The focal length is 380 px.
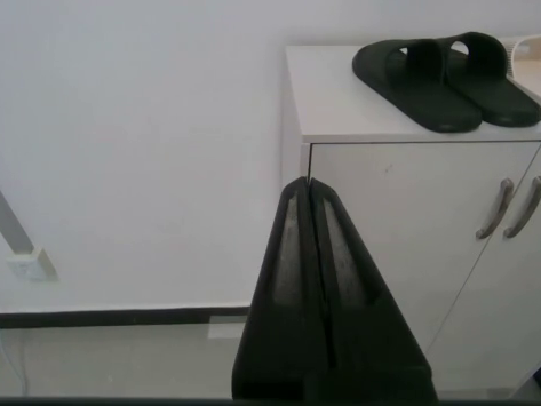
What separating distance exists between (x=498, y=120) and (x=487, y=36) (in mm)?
121

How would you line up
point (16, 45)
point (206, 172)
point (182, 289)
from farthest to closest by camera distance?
point (182, 289), point (206, 172), point (16, 45)

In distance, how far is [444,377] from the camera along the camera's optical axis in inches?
26.97

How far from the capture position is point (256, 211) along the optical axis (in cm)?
71.8

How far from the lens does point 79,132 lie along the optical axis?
594 mm

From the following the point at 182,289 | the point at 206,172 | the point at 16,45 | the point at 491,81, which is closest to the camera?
the point at 491,81

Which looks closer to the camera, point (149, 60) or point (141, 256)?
point (149, 60)

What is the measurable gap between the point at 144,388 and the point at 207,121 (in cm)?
62.0

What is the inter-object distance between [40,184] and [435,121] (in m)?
0.639

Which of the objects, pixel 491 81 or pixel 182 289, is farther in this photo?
pixel 182 289

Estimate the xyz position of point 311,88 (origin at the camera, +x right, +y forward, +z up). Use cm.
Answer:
(4.4, 40.3, 12.4)

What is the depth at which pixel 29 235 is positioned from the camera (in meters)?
0.730

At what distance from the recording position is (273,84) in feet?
1.840

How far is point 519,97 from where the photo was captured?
0.366 m

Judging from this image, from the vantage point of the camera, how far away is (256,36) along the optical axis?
0.522 meters

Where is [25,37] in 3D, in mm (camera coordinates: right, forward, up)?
(-330, 503, 224)

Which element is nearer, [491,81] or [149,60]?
[491,81]

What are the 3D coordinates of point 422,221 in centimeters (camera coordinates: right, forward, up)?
(16.6, 40.5, -2.0)

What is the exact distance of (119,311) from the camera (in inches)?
35.14

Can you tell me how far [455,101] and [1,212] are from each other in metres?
0.746

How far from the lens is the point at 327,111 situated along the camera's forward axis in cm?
35.9

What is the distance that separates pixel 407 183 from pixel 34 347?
3.094ft

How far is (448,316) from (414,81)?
349 millimetres
